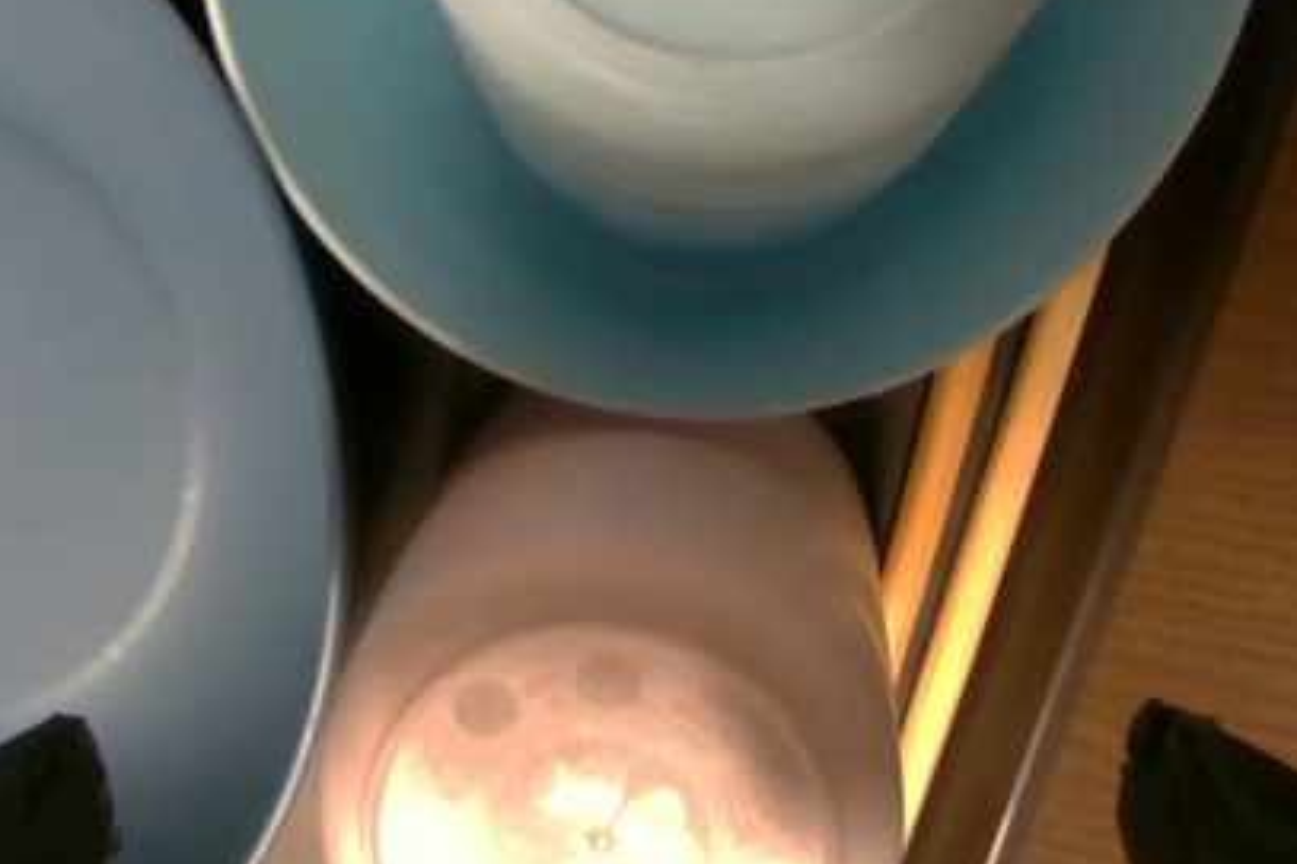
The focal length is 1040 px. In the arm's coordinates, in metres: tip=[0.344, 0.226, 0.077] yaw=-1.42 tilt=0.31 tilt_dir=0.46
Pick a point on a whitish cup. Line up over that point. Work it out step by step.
Whitish cup: at (747, 1)
Spot straight below the gripper: (593, 791)
Offset right in the image ≈ 0.013 m
Offset up in the image ≈ 0.070 m
Image right, in the arm's axes = (cos(yaw), sin(yaw)) = (cos(-1.42), sin(-1.42)) = (0.150, -0.989)
Image up, in the arm's axes = (-sin(yaw), cos(yaw)) = (0.989, 0.150)
Move = offset right × image right + offset up × image up = 0.013 × (0.150, -0.989) + 0.070 × (0.989, 0.150) = (0.071, -0.002) m
Target = tip + move = (0.344, 0.226) + (0.071, -0.002) = (0.415, 0.224) m
Distance to move = √(0.071² + (-0.002)²) = 0.071 m
Lined up before the move (within 0.02 m)? 0.071 ≥ 0.02, so no
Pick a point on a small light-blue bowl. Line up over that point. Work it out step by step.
Small light-blue bowl: at (1081, 176)
Spot straight below the gripper: (593, 791)
Offset right in the image ≈ 0.054 m
Offset up in the image ≈ 0.060 m
Image right, in the arm's axes = (cos(yaw), sin(yaw)) = (cos(-1.42), sin(-1.42)) = (0.150, -0.989)
Image up, in the arm's axes = (-sin(yaw), cos(yaw)) = (0.989, 0.150)
Move = offset right × image right + offset up × image up = 0.054 × (0.150, -0.989) + 0.060 × (0.989, 0.150) = (0.067, -0.044) m
Target = tip + move = (0.344, 0.226) + (0.067, -0.044) = (0.411, 0.182) m
Distance to move = √(0.067² + (-0.044)²) = 0.080 m
Lined up before the move (within 0.02 m)? 0.080 ≥ 0.02, so no
